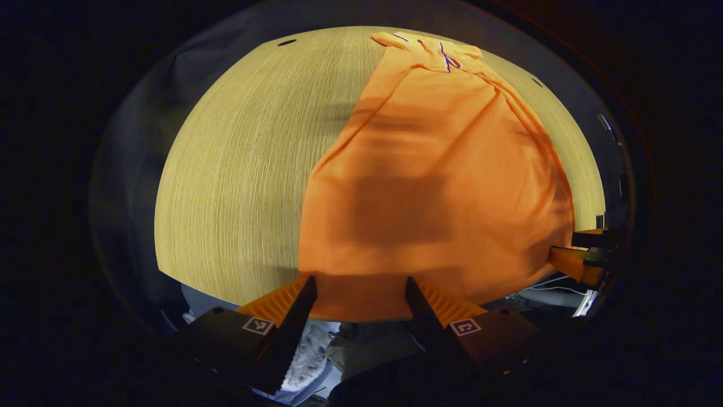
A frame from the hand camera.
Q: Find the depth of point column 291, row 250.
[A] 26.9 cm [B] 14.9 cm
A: [B]
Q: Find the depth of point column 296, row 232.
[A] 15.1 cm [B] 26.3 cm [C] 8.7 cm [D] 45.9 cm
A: [A]
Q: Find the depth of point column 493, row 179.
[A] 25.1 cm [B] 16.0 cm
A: [B]
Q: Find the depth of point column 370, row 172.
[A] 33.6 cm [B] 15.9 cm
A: [B]
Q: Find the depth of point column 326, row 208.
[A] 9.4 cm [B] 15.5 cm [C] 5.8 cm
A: [B]
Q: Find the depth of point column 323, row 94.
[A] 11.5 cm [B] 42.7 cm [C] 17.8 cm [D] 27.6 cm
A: [C]
